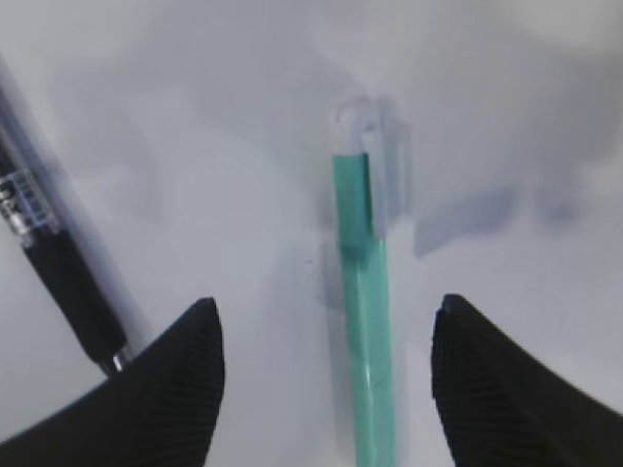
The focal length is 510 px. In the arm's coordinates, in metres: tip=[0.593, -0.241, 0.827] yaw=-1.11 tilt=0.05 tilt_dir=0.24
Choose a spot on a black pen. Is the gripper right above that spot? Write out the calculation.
Black pen: pixel (54, 276)
Going straight down, the gripper lands at: (323, 249)
Gap right in the picture: about -0.074 m
Gap up in the picture: about -0.003 m
Picture right, in the arm's axes = (cos(yaw), sin(yaw)) = (cos(-1.11), sin(-1.11)) = (0.445, -0.896)
Picture up, in the arm's axes = (-sin(yaw), cos(yaw)) = (0.896, 0.445)
Move = gap right * picture right + gap up * picture up = -0.074 * (0.445, -0.896) + (-0.003) * (0.896, 0.445) = (-0.036, 0.065) m
Goal = tip + move = (0.593, -0.241) + (-0.036, 0.065) = (0.557, -0.176) m
Distance to move = sqrt((-0.036)^2 + 0.065^2) = 0.074 m
Lined up (within 0.02 m)? 0.074 >= 0.02, so no
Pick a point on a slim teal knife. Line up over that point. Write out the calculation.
Slim teal knife: pixel (366, 287)
Going straight down, the gripper lands at: (323, 249)
Gap right in the picture: about 0.012 m
Gap up in the picture: about -0.007 m
Picture right, in the arm's axes = (cos(yaw), sin(yaw)) = (cos(-1.11), sin(-1.11)) = (0.445, -0.896)
Picture up, in the arm's axes = (-sin(yaw), cos(yaw)) = (0.896, 0.445)
Move = gap right * picture right + gap up * picture up = 0.012 * (0.445, -0.896) + (-0.007) * (0.896, 0.445) = (-0.001, -0.014) m
Goal = tip + move = (0.593, -0.241) + (-0.001, -0.014) = (0.592, -0.255) m
Distance to move = sqrt((-0.001)^2 + (-0.014)^2) = 0.014 m
Lined up to begin with (within 0.02 m)? 0.014 < 0.02, so yes
